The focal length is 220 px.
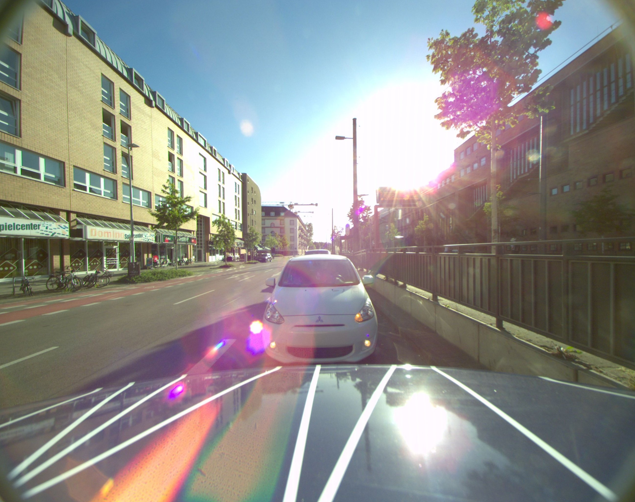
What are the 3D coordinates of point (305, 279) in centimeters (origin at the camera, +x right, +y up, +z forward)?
(-27, -64, 494)

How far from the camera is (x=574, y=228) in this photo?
23.6 m

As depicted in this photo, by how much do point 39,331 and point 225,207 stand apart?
3874 centimetres

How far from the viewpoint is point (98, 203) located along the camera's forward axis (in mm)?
17760

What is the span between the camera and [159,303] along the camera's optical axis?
8087 millimetres

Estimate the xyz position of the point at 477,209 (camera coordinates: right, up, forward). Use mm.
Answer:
(28761, 7404, 40236)

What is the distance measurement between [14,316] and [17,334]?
298cm

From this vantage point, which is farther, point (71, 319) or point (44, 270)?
point (44, 270)

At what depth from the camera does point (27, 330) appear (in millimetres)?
5532

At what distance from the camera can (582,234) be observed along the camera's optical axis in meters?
20.8

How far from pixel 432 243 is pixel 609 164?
3300 cm

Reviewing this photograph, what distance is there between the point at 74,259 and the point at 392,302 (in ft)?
75.5

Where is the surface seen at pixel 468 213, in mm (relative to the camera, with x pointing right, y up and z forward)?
(28839, 7038, 42583)

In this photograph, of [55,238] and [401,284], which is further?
[55,238]

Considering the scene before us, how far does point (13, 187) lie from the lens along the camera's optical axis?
1287 cm

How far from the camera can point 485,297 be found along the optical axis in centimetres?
266

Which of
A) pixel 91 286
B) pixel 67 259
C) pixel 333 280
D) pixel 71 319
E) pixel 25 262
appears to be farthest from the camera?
pixel 67 259

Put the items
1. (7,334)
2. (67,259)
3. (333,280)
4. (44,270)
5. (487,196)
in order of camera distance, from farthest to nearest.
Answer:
(487,196) → (67,259) → (44,270) → (7,334) → (333,280)

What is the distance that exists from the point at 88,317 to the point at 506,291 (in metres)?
9.69

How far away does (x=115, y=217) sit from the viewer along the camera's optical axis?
19194 millimetres

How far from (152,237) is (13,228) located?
10.1 m

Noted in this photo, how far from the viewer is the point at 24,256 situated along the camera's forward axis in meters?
13.9
